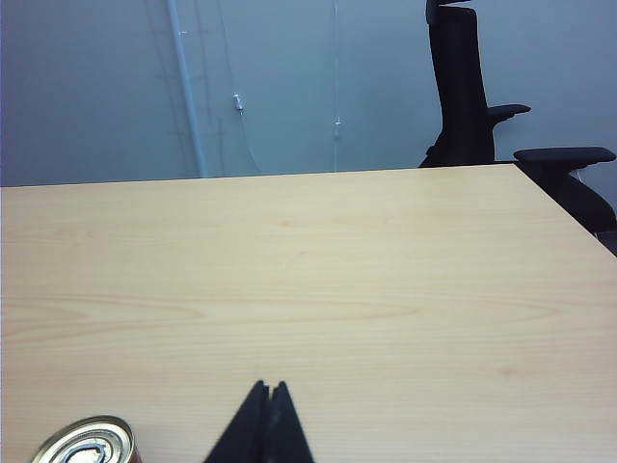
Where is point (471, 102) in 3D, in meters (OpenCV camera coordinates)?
(0.481, -0.388, 1.342)

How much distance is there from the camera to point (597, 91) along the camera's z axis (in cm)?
185.6

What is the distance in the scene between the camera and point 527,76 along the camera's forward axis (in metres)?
1.84

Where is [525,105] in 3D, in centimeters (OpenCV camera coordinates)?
(90.8, -53.4, 189.0)

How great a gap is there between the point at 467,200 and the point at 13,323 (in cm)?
55.0

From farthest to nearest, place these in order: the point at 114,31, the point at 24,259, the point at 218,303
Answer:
the point at 114,31 > the point at 24,259 > the point at 218,303

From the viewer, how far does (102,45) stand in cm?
180.8

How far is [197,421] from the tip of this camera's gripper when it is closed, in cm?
23.4

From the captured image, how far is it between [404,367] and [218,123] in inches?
71.54

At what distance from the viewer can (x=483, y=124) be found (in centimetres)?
139.0

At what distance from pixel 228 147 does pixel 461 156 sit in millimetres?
1072

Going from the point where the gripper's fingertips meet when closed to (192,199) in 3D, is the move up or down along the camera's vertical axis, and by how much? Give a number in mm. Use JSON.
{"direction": "up", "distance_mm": 85}

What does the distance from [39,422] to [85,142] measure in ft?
6.37

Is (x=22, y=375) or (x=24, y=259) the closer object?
(x=22, y=375)

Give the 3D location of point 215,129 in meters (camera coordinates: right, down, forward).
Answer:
(-0.447, -0.455, 1.990)

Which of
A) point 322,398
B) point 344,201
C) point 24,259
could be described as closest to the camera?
point 322,398

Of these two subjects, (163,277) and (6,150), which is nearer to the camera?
(163,277)

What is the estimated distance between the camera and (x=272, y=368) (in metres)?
0.34

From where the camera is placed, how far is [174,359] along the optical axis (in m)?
0.35

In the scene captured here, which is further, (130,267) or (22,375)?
(130,267)

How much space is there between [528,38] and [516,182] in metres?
1.42

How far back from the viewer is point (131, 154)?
2.01m

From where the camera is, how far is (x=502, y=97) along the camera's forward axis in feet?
6.19

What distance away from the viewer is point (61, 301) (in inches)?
17.38

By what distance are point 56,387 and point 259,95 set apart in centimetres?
174.1

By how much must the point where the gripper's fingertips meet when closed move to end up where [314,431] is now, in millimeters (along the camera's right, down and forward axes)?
(9, 94, 190)

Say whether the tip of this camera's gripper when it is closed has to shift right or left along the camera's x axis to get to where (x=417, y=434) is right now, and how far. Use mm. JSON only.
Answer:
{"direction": "right", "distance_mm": 75}
